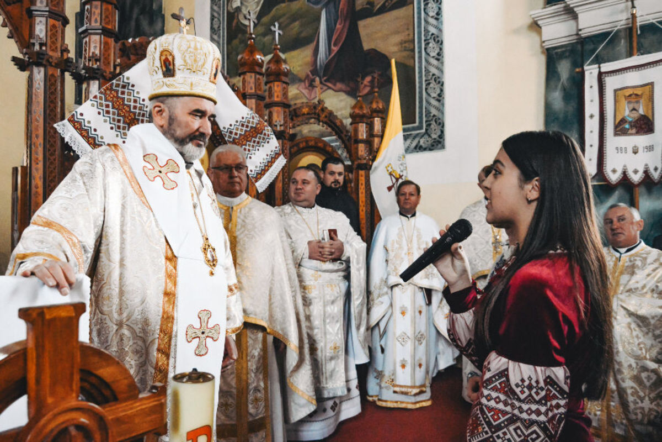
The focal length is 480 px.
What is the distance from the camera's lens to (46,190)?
8.87ft

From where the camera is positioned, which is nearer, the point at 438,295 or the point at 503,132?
the point at 438,295

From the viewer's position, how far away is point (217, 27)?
9.62 m

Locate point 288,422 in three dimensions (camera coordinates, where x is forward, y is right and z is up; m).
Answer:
(3.74, -0.33, -1.56)

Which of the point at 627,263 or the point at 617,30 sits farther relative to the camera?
the point at 617,30

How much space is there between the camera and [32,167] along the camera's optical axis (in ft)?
8.98

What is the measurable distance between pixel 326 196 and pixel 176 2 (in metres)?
7.30

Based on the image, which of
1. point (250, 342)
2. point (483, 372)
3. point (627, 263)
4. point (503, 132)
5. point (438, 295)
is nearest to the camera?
point (483, 372)

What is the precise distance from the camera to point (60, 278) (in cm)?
120

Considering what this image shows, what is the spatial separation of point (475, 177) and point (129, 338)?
5.68 meters

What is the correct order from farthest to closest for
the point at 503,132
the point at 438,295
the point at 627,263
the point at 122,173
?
the point at 503,132 > the point at 438,295 > the point at 627,263 > the point at 122,173

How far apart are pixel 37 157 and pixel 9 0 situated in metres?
0.99

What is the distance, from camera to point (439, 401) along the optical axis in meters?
4.89

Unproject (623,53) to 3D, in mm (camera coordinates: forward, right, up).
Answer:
(5477, 3337, 1909)

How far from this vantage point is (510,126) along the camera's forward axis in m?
6.54

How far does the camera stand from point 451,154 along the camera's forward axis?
693 cm

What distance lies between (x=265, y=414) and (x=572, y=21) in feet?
18.9

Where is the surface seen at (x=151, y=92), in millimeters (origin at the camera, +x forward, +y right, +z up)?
(2281, -853, 609)

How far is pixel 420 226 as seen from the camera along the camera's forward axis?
512 cm

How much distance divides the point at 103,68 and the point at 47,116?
0.47m

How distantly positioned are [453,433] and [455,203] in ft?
11.6

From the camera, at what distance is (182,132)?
7.19 feet

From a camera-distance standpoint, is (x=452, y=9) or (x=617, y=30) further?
(x=452, y=9)
